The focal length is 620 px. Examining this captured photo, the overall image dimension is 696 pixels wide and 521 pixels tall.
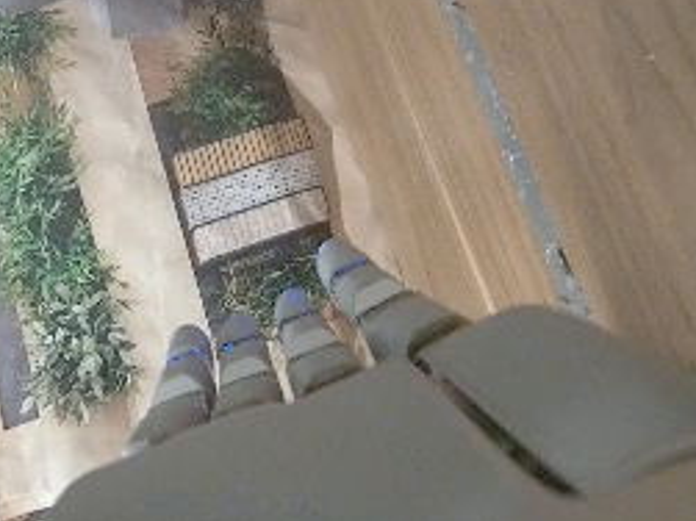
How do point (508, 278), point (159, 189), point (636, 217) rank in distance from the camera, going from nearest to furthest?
point (636, 217) < point (508, 278) < point (159, 189)

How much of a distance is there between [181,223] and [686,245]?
1.231ft

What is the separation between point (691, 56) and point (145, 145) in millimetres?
406

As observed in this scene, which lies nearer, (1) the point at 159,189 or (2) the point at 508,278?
(2) the point at 508,278

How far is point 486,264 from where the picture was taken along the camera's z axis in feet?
1.196

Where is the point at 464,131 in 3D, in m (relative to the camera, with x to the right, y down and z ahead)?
(0.054, -0.059, 0.327)

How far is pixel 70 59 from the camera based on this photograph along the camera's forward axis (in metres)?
0.484

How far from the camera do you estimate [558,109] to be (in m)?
0.246

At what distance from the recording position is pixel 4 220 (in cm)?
47.7

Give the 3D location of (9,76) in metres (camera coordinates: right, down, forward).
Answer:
(-0.285, -0.144, 0.475)

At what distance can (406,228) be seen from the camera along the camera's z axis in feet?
1.590

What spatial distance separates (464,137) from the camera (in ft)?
1.081

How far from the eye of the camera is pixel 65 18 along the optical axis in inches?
19.09

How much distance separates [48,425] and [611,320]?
1.341 feet

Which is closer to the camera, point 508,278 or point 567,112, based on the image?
point 567,112

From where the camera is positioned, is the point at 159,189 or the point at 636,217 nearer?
the point at 636,217

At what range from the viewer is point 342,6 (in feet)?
1.411

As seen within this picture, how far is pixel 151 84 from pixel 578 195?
1.192 feet

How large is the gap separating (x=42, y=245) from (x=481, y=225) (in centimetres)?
34.9

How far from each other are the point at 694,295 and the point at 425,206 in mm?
215

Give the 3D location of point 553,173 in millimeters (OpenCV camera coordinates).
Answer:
(77, -32, 266)

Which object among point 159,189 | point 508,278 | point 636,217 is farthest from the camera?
point 159,189

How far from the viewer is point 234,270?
508 mm
